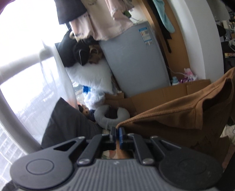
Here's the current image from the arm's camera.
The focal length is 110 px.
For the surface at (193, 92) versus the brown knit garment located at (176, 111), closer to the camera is the brown knit garment located at (176, 111).
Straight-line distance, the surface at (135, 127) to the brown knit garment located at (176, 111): 6.6 cm.
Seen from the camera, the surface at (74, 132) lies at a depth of 64.7 cm.
